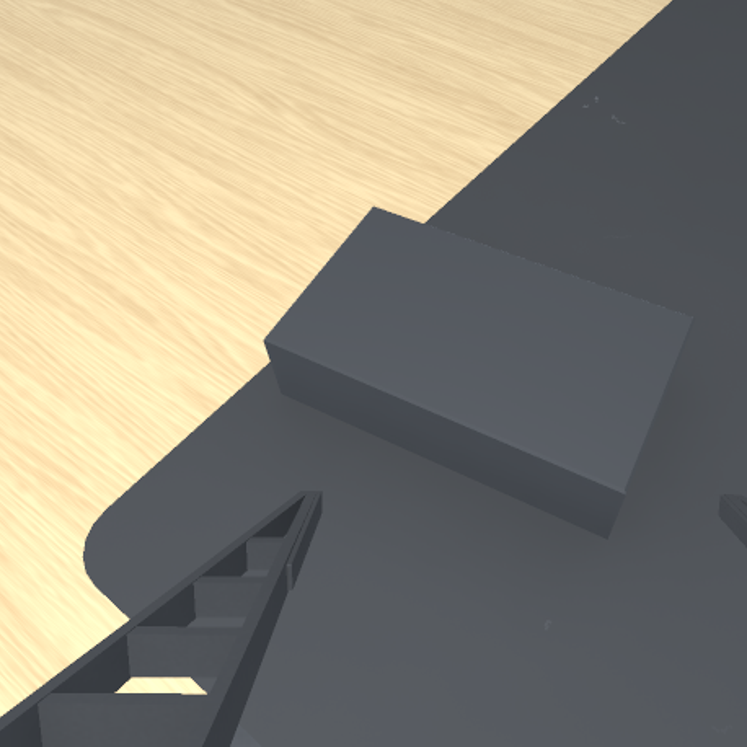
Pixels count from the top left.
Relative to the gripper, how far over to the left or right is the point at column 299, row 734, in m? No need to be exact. Left 0.05 m
